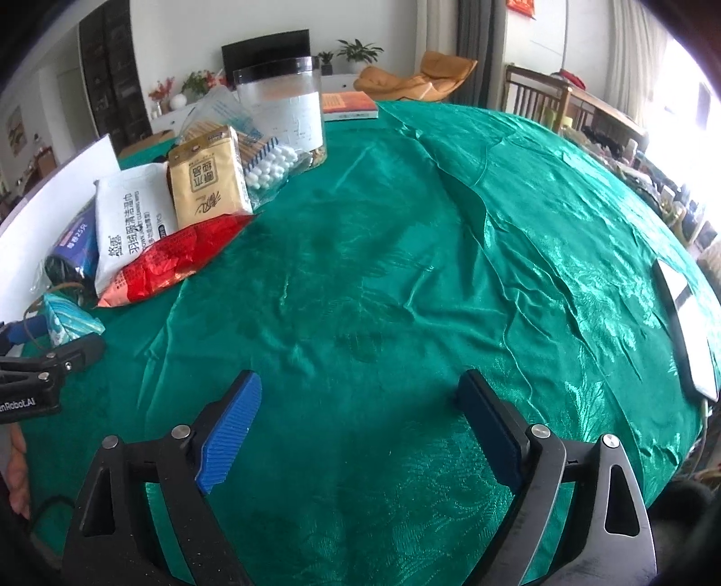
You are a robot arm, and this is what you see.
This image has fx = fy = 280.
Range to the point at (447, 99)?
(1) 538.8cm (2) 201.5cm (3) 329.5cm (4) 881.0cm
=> (2)
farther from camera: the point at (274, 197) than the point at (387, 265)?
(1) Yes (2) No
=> (1)
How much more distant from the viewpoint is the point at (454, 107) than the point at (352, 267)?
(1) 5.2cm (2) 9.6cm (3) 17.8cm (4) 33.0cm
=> (4)
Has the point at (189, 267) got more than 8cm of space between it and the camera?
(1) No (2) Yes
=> (2)
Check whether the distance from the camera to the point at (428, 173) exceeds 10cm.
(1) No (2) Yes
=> (2)
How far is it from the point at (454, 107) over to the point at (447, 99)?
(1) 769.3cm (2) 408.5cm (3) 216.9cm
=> (3)
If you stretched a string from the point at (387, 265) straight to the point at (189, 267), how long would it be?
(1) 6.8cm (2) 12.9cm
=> (2)
